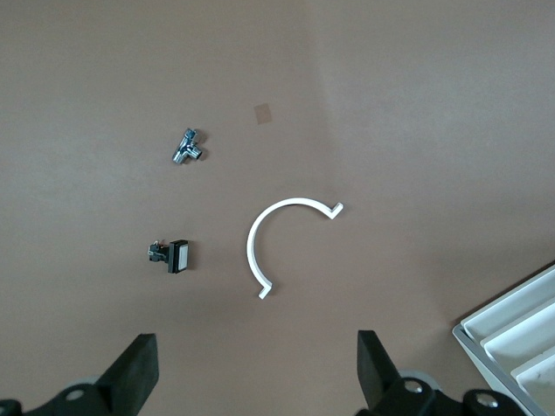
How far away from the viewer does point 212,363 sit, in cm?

58.2 centimeters

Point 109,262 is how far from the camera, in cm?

58.1 centimeters

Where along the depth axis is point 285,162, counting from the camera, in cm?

54.5 centimeters

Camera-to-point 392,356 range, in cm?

55.7 centimeters

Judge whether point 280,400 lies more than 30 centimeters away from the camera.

yes

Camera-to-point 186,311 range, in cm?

57.8 centimeters

